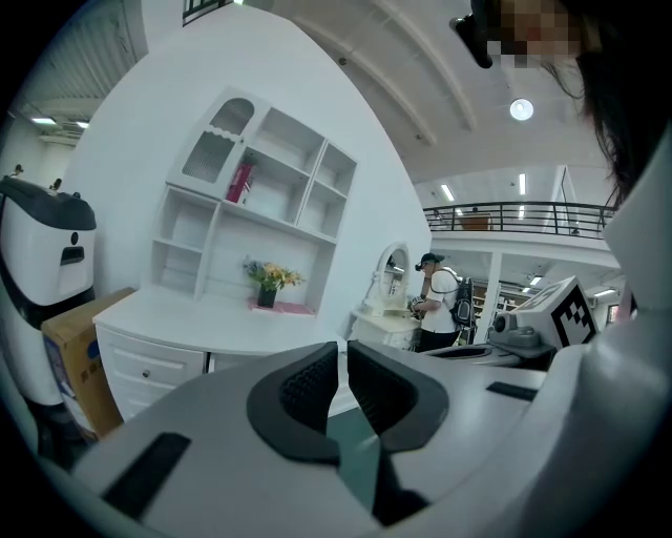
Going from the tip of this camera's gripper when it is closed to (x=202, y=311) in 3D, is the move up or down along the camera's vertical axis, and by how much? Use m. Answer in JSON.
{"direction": "down", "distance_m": 0.142}

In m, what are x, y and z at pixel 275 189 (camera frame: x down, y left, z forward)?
(-0.523, 0.421, 0.960)

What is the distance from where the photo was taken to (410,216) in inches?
76.50

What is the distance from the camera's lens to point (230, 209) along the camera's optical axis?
738 millimetres

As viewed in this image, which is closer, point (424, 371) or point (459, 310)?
point (424, 371)

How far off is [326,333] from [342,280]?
65.4 cm

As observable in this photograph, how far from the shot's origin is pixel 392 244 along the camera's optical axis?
1744 millimetres

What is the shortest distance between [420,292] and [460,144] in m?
4.96

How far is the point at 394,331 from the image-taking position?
3.928 feet

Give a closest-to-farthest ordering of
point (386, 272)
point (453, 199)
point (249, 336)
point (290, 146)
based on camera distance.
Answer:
point (249, 336) → point (290, 146) → point (386, 272) → point (453, 199)

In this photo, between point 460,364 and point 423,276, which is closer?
point 460,364

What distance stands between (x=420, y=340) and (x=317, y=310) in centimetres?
119.7

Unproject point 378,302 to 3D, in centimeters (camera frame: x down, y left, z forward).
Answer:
(35.9, -41.4, 158.8)

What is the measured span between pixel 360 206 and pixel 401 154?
4827 millimetres

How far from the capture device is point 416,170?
4642mm

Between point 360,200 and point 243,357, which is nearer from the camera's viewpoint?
point 243,357

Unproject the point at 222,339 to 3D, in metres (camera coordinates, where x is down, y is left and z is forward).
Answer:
(0.246, 0.394, 0.438)

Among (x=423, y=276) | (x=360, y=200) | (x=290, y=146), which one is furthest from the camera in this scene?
(x=423, y=276)

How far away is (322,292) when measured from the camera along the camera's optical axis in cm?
102.8

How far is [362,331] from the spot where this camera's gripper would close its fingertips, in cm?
139.4

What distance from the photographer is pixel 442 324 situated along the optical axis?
1143 millimetres

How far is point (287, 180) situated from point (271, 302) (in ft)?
2.56

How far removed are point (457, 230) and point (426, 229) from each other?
2437mm

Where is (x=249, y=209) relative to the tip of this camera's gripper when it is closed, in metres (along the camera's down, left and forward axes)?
(-0.343, 0.453, 0.596)

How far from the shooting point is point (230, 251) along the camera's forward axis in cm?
85.2

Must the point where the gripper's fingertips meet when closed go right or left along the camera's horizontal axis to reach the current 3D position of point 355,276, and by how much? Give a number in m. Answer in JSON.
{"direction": "right", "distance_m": 0.154}

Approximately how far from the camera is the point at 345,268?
1.41m
